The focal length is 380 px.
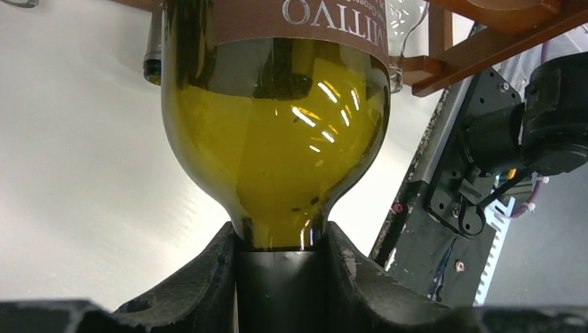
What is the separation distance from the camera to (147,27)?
0.303 meters

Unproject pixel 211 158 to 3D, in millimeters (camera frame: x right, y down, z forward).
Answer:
(-23, -2, 109)

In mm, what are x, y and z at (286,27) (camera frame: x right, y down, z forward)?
(-2, -36, 101)

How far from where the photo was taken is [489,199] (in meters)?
0.407

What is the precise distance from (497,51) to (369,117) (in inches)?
10.32

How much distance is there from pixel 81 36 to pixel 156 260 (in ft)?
0.569

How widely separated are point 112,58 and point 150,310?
268 millimetres

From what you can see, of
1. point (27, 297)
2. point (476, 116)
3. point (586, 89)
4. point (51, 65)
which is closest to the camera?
point (27, 297)

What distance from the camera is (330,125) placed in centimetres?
10.7

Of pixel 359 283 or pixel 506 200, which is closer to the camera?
pixel 359 283

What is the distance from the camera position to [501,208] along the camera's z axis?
433mm

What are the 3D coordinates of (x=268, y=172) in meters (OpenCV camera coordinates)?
(-0.007, 0.002, 0.107)

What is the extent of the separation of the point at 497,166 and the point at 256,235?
35.7 centimetres

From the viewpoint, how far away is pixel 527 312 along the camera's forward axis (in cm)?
3.4

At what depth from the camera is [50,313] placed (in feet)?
0.111

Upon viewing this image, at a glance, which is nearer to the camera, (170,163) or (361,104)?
(361,104)

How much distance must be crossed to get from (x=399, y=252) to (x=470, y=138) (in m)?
0.145

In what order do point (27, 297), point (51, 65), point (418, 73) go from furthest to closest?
point (418, 73)
point (51, 65)
point (27, 297)

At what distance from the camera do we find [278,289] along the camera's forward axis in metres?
0.108

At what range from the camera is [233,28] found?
10.2 centimetres

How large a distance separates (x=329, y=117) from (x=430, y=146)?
33.0 centimetres

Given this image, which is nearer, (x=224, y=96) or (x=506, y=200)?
(x=224, y=96)

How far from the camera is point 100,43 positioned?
28.7cm
